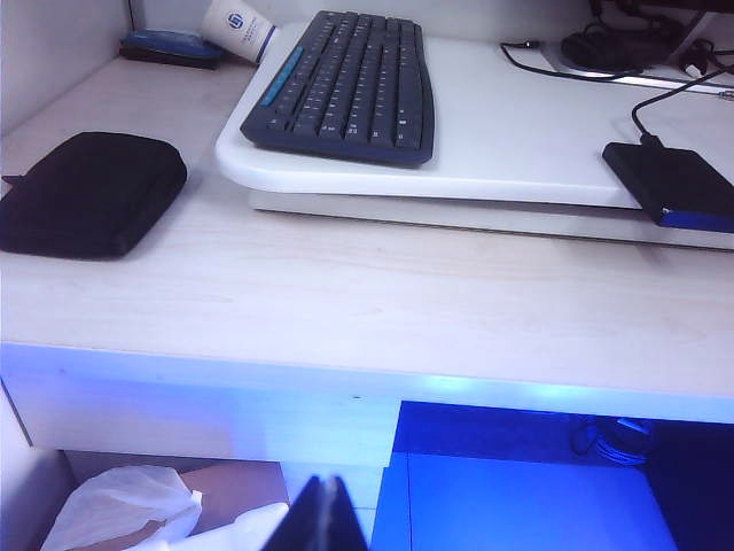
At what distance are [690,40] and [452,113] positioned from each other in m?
0.457

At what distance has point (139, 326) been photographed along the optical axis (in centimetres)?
32.0

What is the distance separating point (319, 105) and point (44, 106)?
1.069 ft

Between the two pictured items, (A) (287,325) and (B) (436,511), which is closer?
(A) (287,325)

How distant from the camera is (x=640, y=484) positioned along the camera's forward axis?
3.636 feet

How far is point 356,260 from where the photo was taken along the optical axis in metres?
0.395

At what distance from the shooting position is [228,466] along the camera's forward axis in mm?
590

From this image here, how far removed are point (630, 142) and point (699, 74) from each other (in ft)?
1.114

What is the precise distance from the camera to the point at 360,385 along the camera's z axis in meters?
0.315

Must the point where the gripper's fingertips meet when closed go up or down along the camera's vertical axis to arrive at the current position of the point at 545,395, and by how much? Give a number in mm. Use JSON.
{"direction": "down", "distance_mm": 35}

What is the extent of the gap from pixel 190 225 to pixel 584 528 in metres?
0.981

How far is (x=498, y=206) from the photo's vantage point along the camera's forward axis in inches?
16.57

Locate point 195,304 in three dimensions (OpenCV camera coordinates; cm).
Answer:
(-11.8, 1.8, 33.9)

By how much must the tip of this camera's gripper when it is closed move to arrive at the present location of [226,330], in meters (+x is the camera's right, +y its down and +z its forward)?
(-0.084, -0.005, 0.230)

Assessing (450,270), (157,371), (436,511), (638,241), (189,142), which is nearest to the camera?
(157,371)

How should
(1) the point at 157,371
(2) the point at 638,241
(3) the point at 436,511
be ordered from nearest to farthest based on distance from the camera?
(1) the point at 157,371 < (2) the point at 638,241 < (3) the point at 436,511

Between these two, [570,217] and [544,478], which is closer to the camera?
[570,217]

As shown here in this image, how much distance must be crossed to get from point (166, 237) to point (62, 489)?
403 millimetres

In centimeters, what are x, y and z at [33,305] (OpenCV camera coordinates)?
(-21.2, 1.8, 32.3)

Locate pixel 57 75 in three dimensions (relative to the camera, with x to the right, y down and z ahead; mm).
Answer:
(-344, -218, 564)

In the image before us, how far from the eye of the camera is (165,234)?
1.297 ft

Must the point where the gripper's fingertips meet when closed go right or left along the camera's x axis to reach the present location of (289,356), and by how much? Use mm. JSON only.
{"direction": "left", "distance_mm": 43}

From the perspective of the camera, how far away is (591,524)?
1030 millimetres

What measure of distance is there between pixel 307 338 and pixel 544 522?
2.958ft

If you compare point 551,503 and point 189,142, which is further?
point 551,503

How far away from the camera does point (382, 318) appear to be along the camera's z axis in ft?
1.139

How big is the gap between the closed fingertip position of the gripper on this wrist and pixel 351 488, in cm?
61.3
